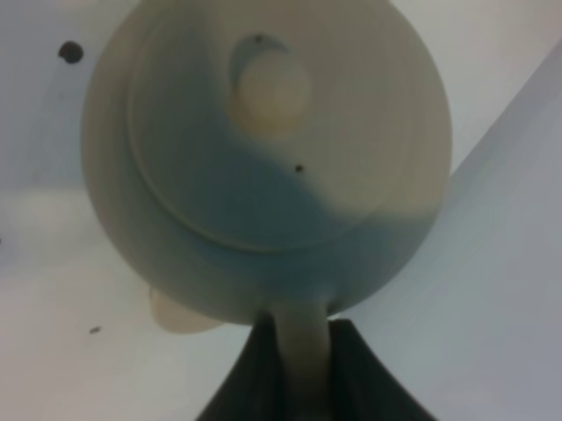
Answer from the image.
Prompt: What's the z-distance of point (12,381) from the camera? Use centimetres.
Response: 31.4 cm

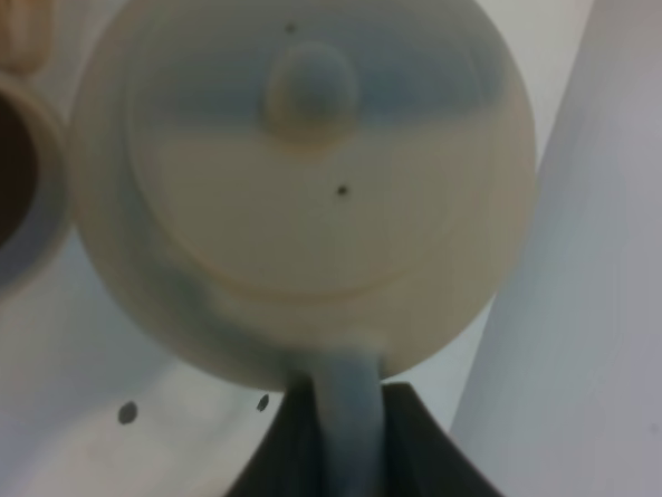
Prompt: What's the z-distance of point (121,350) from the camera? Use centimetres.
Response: 24.6 cm

